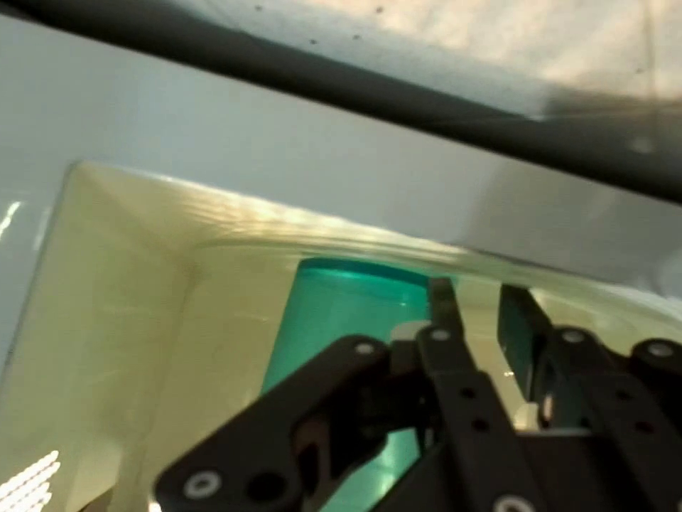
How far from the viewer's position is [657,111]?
0.148 metres

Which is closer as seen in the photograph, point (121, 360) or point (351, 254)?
point (351, 254)

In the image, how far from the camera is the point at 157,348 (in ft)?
1.058

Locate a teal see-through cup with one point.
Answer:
[340,306]

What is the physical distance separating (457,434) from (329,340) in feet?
0.262

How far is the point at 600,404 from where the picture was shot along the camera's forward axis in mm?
91

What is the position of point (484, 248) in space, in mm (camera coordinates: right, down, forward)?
(42, -2, 151)

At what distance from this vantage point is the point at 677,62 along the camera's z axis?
0.125 metres

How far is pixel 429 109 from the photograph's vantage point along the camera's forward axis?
0.587 feet

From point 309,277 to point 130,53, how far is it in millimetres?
80

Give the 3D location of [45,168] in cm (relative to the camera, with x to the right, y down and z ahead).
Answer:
(-7.4, -2.2, 13.8)

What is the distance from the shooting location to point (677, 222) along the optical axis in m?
0.163

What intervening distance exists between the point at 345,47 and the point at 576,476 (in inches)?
4.91

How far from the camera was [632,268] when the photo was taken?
159 millimetres

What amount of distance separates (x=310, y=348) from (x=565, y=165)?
120 mm

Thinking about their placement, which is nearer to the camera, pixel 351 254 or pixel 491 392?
pixel 491 392

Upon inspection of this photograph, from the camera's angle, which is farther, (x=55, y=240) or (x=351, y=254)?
(x=351, y=254)

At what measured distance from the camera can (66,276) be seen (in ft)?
0.508
